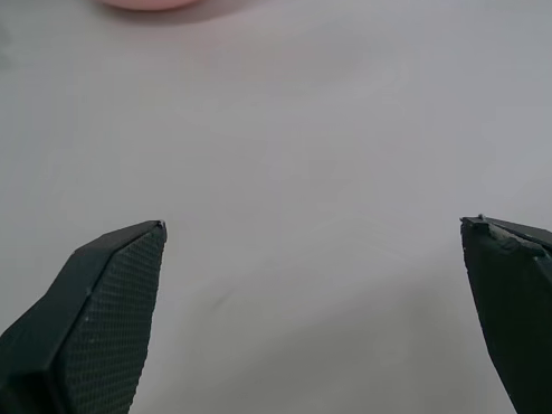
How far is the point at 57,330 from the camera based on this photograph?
0.061m

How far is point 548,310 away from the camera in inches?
2.73

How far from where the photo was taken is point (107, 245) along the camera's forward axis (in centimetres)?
8.1

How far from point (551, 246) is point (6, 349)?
85 mm

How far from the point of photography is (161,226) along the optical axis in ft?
0.341

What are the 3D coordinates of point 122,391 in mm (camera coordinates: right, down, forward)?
(-26, 31, 75)

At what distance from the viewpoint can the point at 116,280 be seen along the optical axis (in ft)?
0.246

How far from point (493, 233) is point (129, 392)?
7.5cm

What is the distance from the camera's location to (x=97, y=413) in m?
0.066

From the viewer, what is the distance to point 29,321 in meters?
0.063

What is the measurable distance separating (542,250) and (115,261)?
7.2cm

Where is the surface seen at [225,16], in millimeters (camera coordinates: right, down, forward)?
(-34, -126, 285)

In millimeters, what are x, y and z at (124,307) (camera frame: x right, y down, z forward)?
(-26, 17, 78)

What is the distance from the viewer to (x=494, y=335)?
8.6 centimetres

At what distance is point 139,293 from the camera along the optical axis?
0.086 meters
